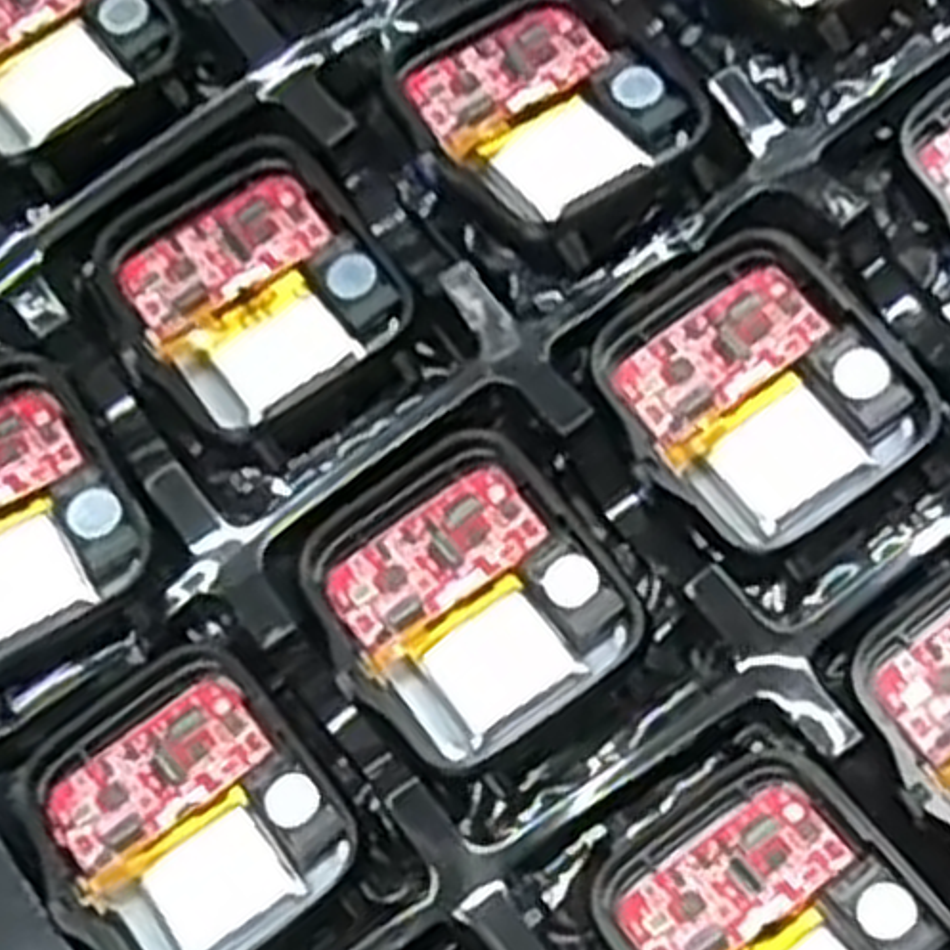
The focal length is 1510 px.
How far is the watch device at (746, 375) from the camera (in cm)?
21.3
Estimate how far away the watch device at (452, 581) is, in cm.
20.8
